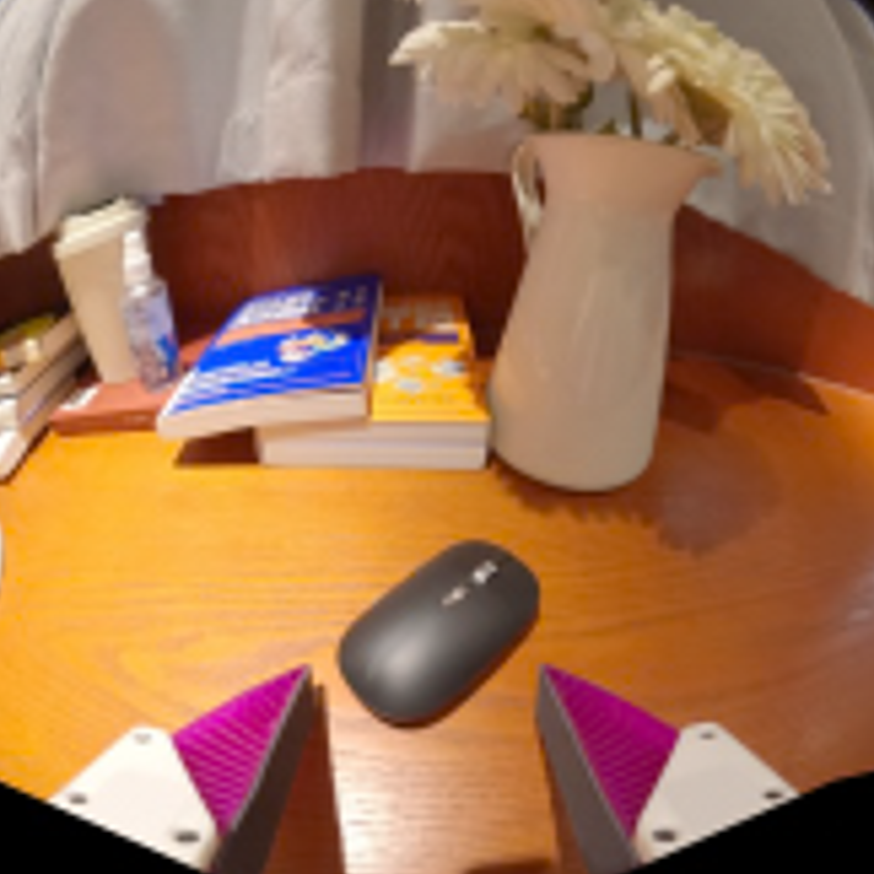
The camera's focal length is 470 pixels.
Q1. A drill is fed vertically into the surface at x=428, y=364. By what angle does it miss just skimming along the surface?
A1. 88 deg

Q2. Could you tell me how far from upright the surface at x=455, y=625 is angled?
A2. 71 deg

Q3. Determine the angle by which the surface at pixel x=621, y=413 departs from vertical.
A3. 10 deg

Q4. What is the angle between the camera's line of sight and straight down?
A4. 53 deg

